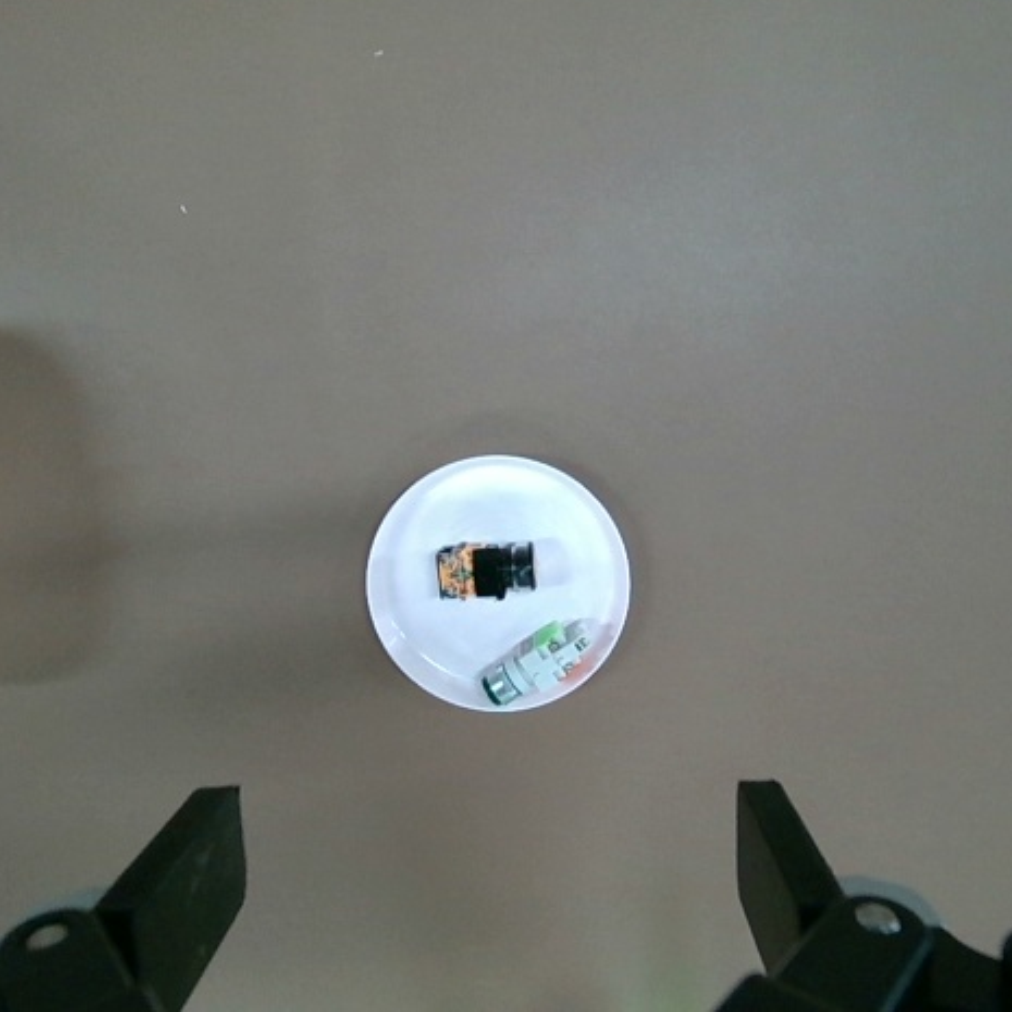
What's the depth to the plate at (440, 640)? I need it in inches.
I'd estimate 24.1 inches.
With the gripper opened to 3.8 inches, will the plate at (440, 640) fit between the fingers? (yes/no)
No.
